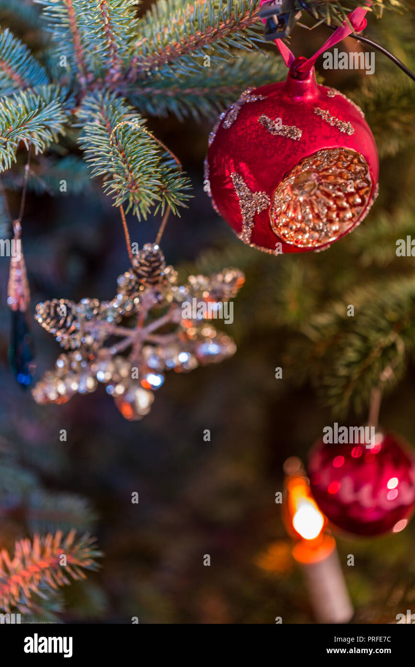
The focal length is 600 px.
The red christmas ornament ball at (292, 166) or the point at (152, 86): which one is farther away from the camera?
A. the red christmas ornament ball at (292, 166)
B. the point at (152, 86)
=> B
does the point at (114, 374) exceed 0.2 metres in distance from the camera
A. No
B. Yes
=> B
